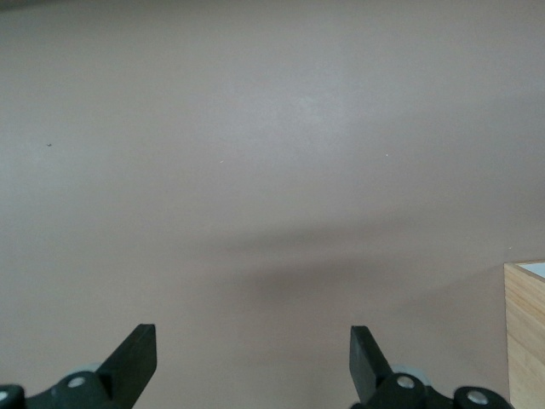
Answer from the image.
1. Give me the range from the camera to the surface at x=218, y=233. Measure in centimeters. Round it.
58 centimeters
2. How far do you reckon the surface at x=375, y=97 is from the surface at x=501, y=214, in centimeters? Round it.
28 centimeters
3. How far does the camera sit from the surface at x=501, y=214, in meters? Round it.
0.54 meters
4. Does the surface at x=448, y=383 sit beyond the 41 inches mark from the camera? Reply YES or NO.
NO
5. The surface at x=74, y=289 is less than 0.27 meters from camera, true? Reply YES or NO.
NO
